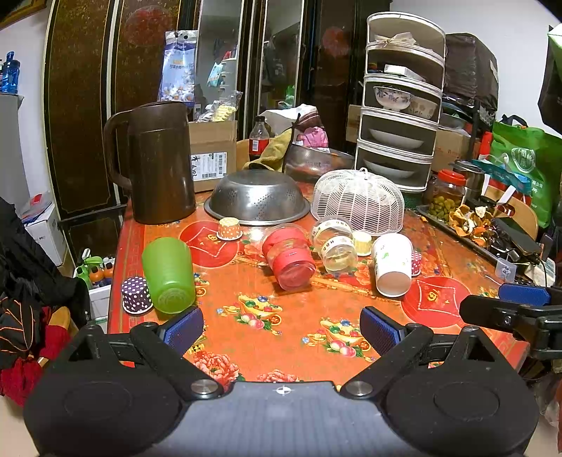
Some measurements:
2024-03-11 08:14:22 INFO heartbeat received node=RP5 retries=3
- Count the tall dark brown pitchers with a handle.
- There is one tall dark brown pitcher.
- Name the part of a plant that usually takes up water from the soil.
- The roots usually take up water from the soil.
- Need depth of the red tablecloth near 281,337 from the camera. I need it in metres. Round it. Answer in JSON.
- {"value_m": 0.29}
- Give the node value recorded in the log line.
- The node value is RP5.
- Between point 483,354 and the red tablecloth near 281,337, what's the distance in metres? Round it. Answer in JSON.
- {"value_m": 0.24}
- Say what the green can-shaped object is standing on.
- On the orange tablecloth
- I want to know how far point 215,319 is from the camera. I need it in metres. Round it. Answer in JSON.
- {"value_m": 0.31}
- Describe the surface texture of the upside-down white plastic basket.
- Its surface is covered in small holes.
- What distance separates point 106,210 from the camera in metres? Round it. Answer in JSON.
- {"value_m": 0.98}
